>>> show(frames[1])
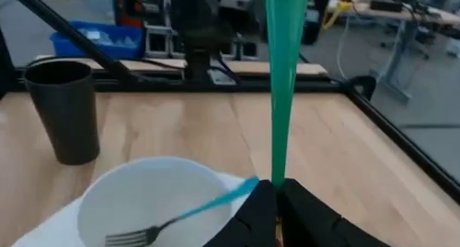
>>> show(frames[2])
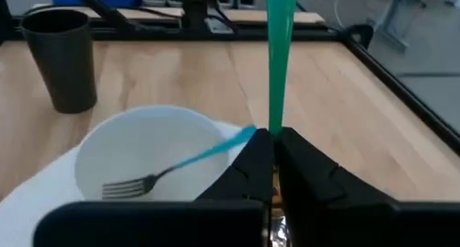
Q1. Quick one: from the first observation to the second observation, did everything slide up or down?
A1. up

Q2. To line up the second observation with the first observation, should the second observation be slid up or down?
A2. down

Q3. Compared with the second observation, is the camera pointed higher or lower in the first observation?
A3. higher

